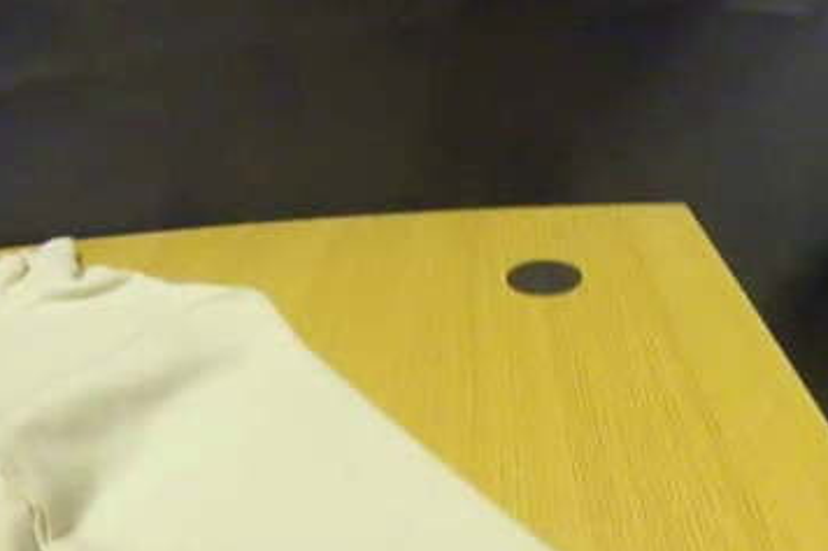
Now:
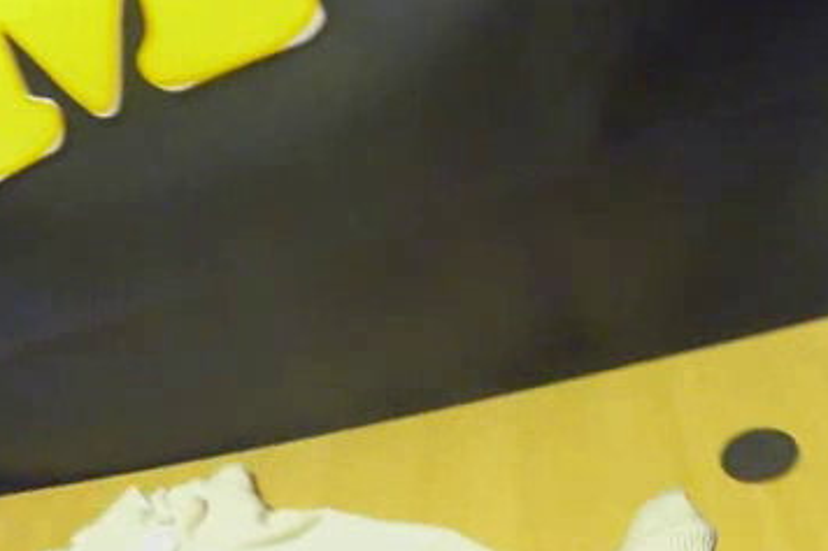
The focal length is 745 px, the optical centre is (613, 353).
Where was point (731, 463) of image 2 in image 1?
[516, 280]
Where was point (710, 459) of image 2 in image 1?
[498, 276]
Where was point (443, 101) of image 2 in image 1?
out of view
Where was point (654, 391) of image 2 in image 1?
[464, 231]
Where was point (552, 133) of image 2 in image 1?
out of view
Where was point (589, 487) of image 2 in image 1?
[373, 283]
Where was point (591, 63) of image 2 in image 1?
out of view
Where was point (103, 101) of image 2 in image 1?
out of view
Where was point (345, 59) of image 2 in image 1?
out of view
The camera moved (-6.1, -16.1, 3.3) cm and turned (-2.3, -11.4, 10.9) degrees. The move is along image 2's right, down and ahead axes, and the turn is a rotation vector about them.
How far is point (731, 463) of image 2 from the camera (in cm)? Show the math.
Match in image 1: (516, 280)
Lens distortion: too large to triangulate
Depth by eye ≈ 49.7 cm
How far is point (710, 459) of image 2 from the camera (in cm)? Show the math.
Match in image 1: (498, 276)
Lens distortion: too large to triangulate
Depth by eye ≈ 50.8 cm
